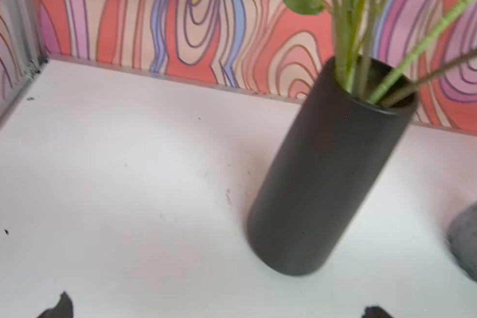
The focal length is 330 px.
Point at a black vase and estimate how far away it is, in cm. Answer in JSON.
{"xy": [343, 134], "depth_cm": 23.5}
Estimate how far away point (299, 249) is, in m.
0.323
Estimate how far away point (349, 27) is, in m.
0.210
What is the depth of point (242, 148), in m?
0.473
